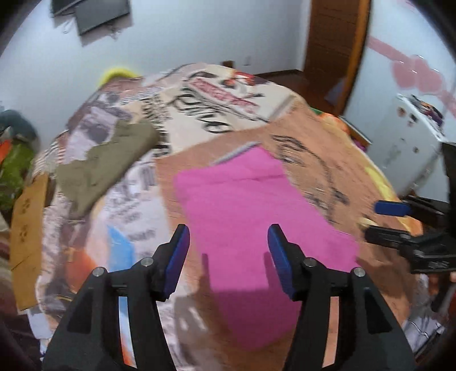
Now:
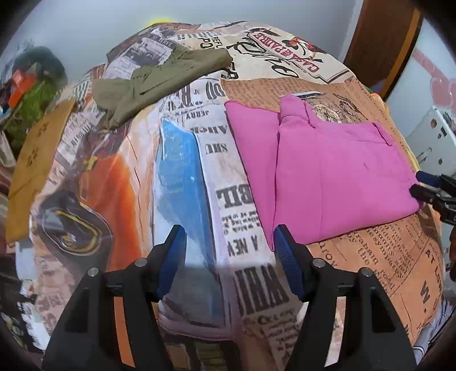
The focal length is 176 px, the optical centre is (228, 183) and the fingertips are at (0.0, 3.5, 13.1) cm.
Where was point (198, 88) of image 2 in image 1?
[134, 178]
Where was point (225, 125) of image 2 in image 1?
[152, 228]
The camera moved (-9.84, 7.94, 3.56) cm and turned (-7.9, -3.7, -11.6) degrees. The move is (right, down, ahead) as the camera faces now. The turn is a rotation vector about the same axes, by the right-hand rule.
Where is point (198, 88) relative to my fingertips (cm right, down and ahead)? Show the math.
Same point in image 1: (134, 178)
Lens distortion: too large to triangulate
Depth by eye ≈ 27.4 cm
Right of the camera ≈ -5.4 cm
Down from the camera ≈ -16.9 cm
Offset = (right, down, depth) − fingertips = (-5.4, -16.9, 27.4) − (0.0, 3.5, 13.1) = (-5.4, -20.4, 14.3) cm
If I closed now, would that point be between the fingertips? no
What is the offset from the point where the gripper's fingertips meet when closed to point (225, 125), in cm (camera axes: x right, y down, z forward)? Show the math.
Same point in image 1: (152, 228)
Lens distortion: too large to triangulate
Depth by eye ≈ 20.8 cm
Right of the camera ≈ -0.4 cm
Down from the camera ≈ -7.1 cm
Offset = (right, down, depth) − fingertips = (-0.4, -7.1, 20.8) − (0.0, 3.5, 13.1) = (-0.4, -10.6, 7.7) cm
If I closed now, would that point be between the fingertips? no
